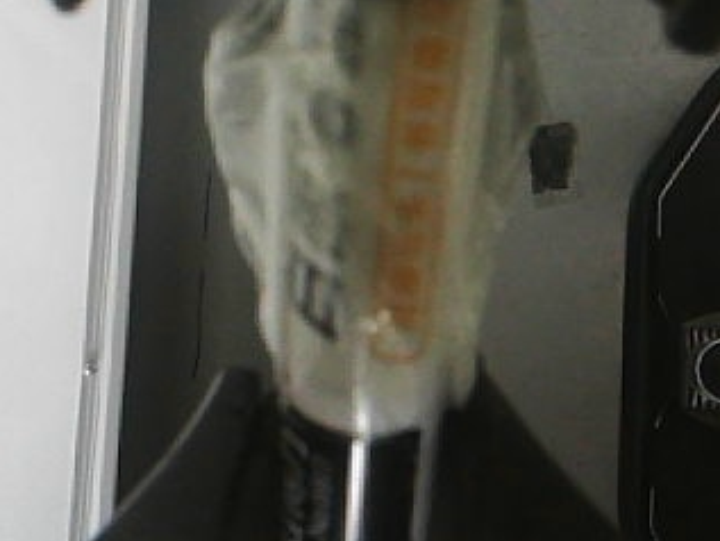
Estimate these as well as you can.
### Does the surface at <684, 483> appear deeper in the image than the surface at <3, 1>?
yes

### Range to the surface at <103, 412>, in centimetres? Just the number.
38.4

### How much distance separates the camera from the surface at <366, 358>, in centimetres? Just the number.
9.2

